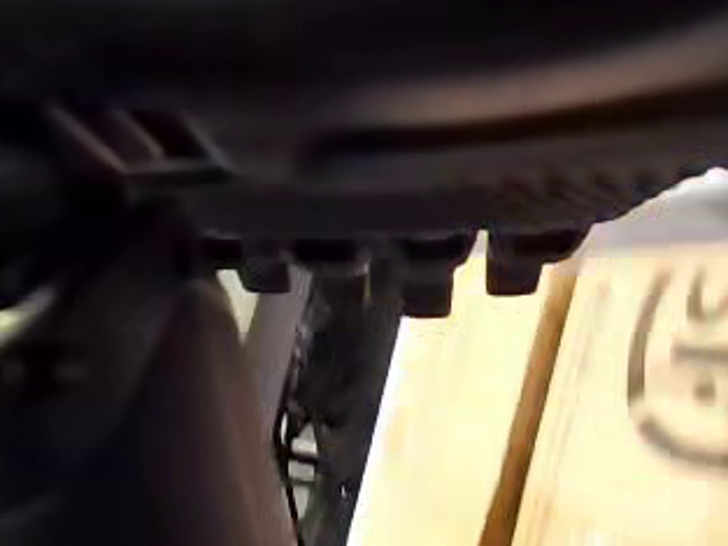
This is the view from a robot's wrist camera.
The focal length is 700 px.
Of the spot at column 710, row 463 and the spot at column 389, row 200, the one nearer the lens is the spot at column 389, row 200.
Of the spot at column 566, row 523 and the spot at column 703, row 391, the one nearer the lens is the spot at column 703, row 391.
Judging by eye, the spot at column 173, row 507 is 2.3 inches from the camera.
The estimated depth of the spot at column 224, row 447 from the camera is 2.5 inches.
The spot at column 94, row 10 sits 1.9 inches from the camera.
